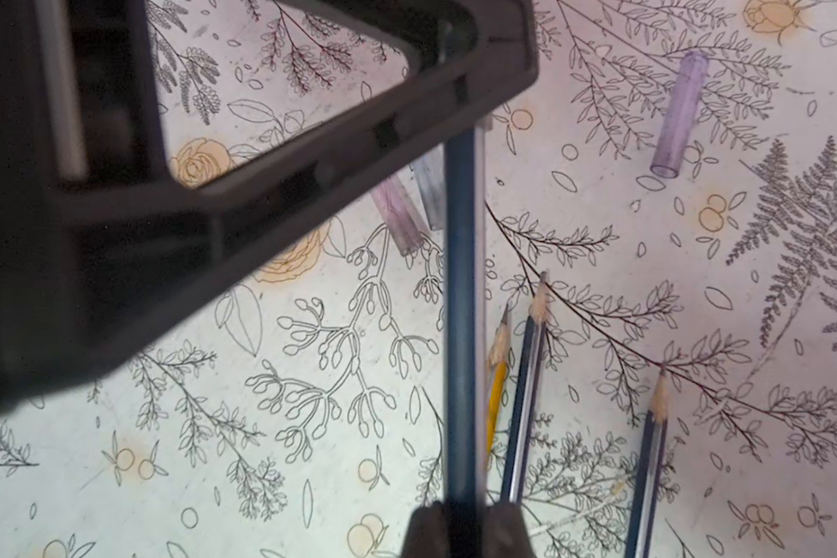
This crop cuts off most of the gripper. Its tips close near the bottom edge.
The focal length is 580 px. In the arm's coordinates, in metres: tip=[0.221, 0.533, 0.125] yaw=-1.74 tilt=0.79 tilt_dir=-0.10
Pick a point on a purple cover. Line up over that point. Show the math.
Purple cover: pixel (678, 114)
Where the gripper would land: (487, 485)
Gap right in the image ~ 0.072 m
Gap up in the image ~ 0.120 m
Image right, in the arm's axes = (cos(yaw), sin(yaw)) = (cos(-1.74), sin(-1.74)) = (-0.168, -0.986)
Image up, in the arm's axes = (-sin(yaw), cos(yaw)) = (0.986, -0.168)
Move = gap right * image right + gap up * image up = 0.072 * (-0.168, -0.986) + 0.120 * (0.986, -0.168) = (0.106, -0.091) m
Goal = tip + move = (0.221, 0.533) + (0.106, -0.091) = (0.327, 0.442) m
Distance to move = sqrt(0.106**2 + (-0.091)**2) = 0.140 m
Lined up before moving (within 0.02 m)? 0.140 >= 0.02, so no
